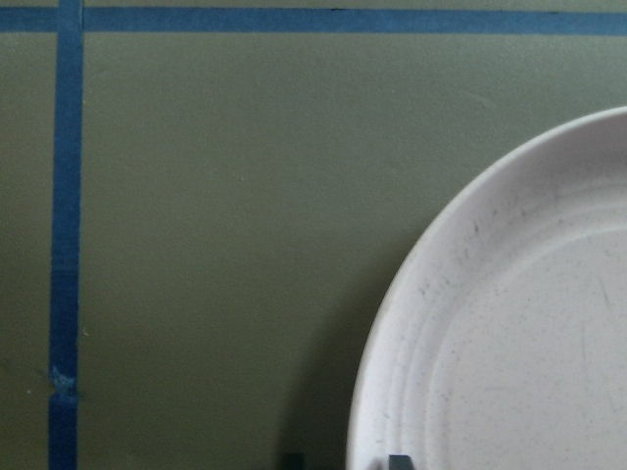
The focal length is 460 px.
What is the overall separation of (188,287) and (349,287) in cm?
5.8

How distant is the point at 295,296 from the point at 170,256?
1.86 inches

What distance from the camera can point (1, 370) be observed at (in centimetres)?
15.8

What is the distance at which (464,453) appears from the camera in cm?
15.6

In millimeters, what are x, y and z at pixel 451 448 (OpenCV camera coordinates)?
(47, 72, 155)

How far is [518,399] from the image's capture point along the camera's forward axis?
0.16 meters

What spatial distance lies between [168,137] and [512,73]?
5.32 inches

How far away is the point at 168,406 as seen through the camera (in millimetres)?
160

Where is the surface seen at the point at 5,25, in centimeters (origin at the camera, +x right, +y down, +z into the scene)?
(-11.5, -7.9, 16.9)

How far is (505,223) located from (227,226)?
9.8 centimetres

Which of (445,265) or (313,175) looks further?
(313,175)

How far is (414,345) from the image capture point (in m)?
0.15

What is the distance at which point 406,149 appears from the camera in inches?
6.82

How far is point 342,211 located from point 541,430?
10.4cm

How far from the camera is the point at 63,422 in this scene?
0.16 m

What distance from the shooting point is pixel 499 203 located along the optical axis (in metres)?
0.15

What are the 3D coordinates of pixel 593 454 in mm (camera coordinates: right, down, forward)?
(98, 77, 159)

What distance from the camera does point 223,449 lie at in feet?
0.52
